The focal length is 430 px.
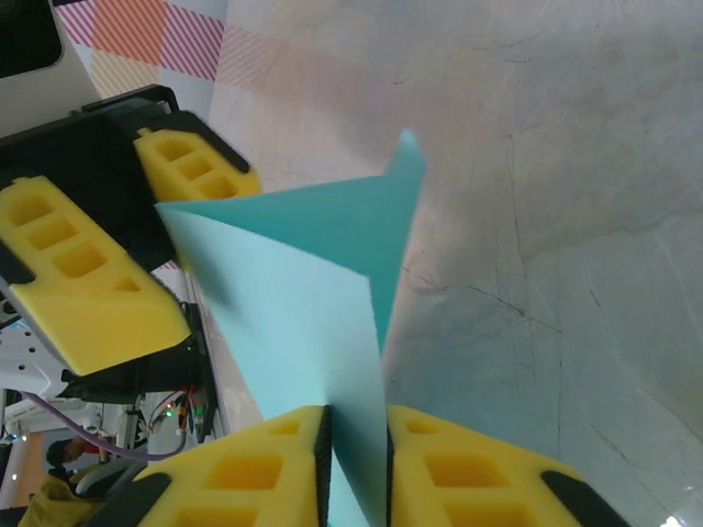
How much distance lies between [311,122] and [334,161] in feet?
0.18

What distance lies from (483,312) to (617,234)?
4.9 centimetres

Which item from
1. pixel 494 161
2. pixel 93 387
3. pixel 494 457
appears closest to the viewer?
pixel 494 457

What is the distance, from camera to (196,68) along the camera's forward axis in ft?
2.20

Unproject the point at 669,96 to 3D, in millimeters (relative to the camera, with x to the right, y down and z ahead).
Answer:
(76, -40, 100)

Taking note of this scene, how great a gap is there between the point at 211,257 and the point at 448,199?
0.10m

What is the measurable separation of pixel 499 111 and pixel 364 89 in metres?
0.10

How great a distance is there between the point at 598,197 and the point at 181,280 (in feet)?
2.30

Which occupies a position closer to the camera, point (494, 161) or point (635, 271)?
point (635, 271)

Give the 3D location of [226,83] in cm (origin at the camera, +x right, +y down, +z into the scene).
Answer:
(-15.4, -23.4, 55.5)

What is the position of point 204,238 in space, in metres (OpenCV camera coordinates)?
(-0.035, -0.006, 0.105)

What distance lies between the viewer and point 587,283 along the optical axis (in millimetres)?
114

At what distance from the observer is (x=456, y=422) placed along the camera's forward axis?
0.15 meters

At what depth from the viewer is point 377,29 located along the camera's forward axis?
223 millimetres

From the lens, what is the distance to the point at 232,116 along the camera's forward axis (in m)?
0.51

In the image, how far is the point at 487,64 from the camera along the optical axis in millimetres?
152

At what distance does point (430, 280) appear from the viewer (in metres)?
0.17

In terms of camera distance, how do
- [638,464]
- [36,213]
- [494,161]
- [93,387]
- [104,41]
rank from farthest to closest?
[104,41] → [93,387] → [494,161] → [36,213] → [638,464]

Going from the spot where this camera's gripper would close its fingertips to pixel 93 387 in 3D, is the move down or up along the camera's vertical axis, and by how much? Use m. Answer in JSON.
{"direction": "down", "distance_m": 0.094}

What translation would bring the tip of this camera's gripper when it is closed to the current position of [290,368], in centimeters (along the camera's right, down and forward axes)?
(-1.5, -1.1, 0.9)

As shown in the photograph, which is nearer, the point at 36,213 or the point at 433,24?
the point at 36,213

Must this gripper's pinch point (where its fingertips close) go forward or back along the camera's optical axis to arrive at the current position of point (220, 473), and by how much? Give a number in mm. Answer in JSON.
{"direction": "back", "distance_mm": 25}

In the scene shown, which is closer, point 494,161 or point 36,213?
point 36,213

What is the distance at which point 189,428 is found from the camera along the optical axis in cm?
55.2

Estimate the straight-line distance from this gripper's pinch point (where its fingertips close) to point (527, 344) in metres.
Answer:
0.07

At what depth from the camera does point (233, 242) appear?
0.09 m
